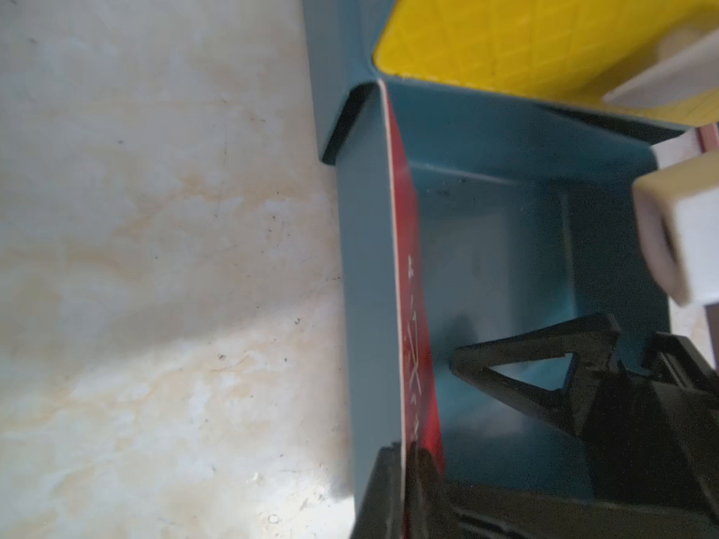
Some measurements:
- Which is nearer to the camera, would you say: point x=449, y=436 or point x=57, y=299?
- Point x=57, y=299.
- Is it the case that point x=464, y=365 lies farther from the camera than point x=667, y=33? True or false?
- True.
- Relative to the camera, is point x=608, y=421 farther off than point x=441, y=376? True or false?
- False.
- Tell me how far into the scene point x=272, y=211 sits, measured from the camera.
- 15.2 centimeters.
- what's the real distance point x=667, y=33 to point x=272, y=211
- 14.7 centimeters.
